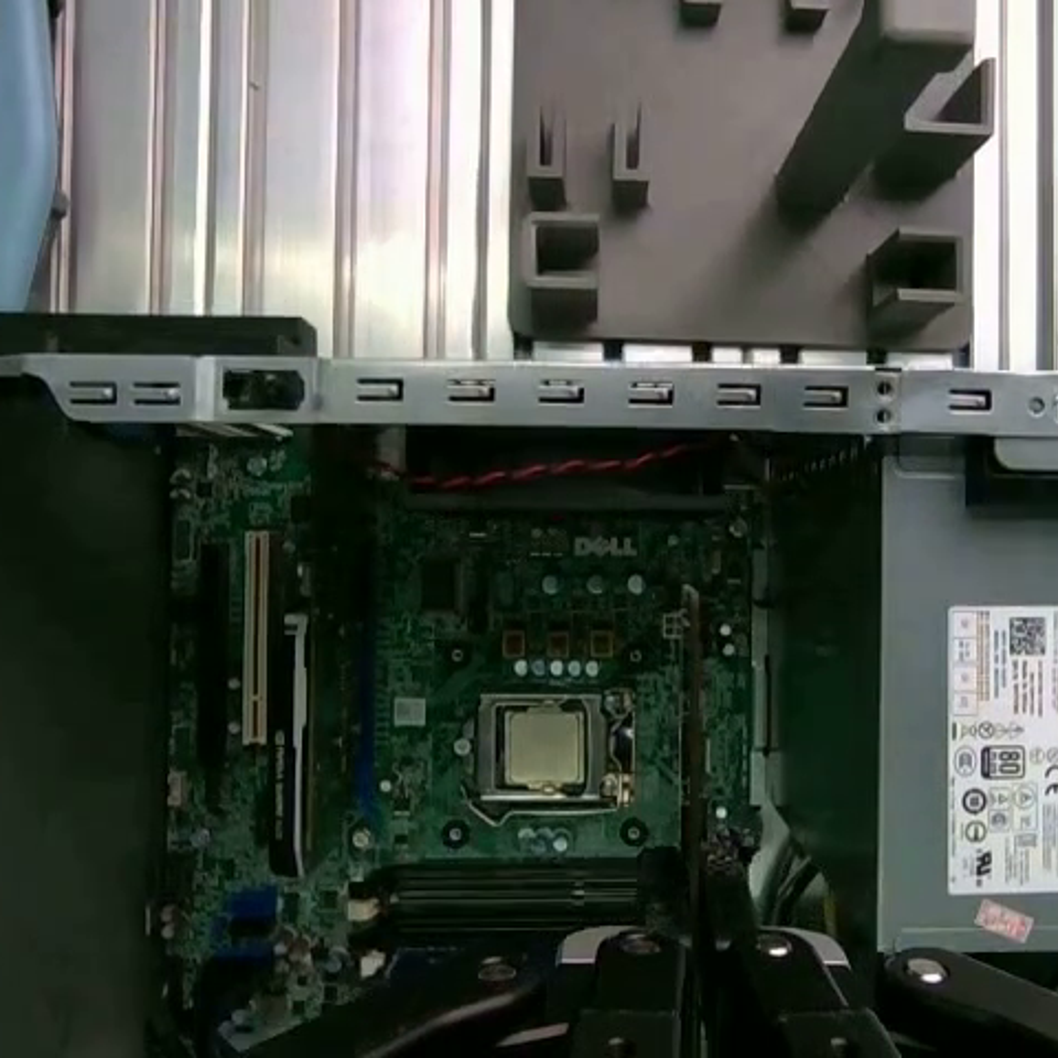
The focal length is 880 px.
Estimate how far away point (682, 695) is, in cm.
37.2
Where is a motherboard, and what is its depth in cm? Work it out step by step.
Pixel: (433, 704)
Endpoints: (170, 735), (750, 750)
Apparent span = sqrt((750 - 170)**2 + (750 - 735)**2) = 580 px
Real span ~ 24.2 cm
Depth = focal length * real span / apparent span = 880 * 24.2 / 580 = 36.7 cm
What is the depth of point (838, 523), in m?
0.28
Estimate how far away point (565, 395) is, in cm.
21.4
